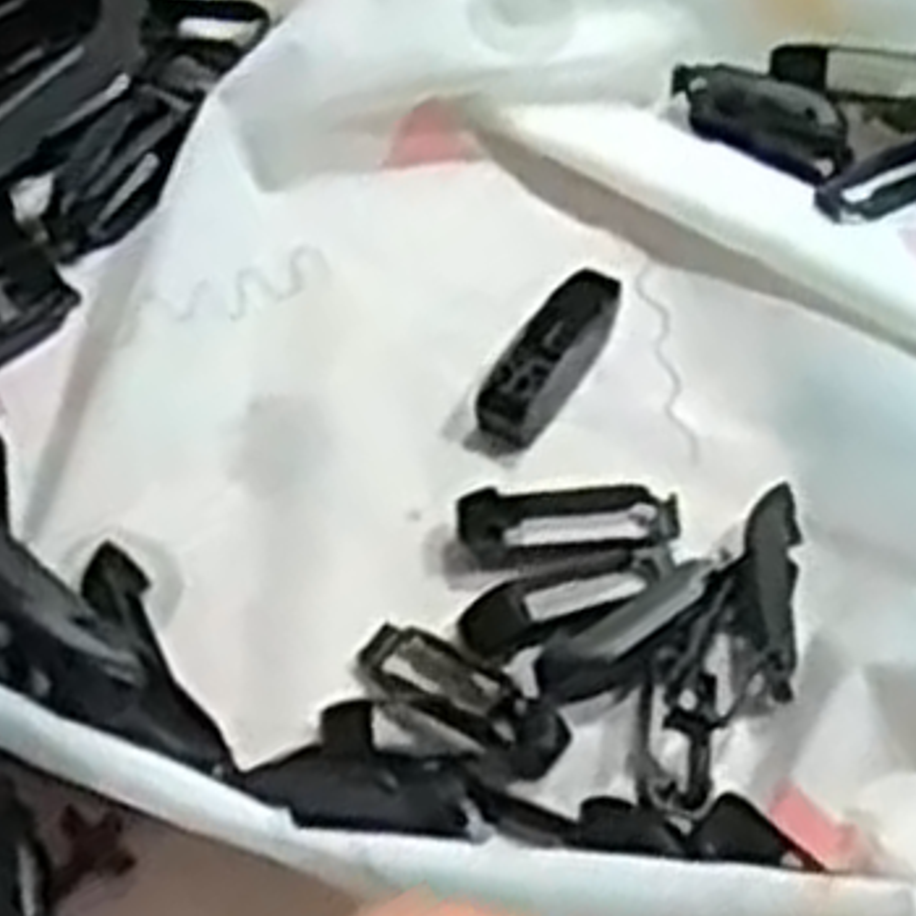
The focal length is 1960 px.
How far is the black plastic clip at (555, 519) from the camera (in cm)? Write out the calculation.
Edge pixels: (456, 528), (678, 506)
True size ≈ 5.8 cm
Size in the image = sqrt((678 - 456)^2 + (528 - 506)^2) = 223 px
Depth = focal length * true size / size in the image = 1960 * 5.8 / 223 = 51.0 cm
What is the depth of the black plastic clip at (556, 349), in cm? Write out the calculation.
Edge pixels: (611, 276), (486, 442)
True size ≈ 5.7 cm
Size in the image = sqrt((611 - 486)^2 + (442 - 276)^2) = 208 px
Depth = focal length * true size / size in the image = 1960 * 5.7 / 208 = 53.7 cm
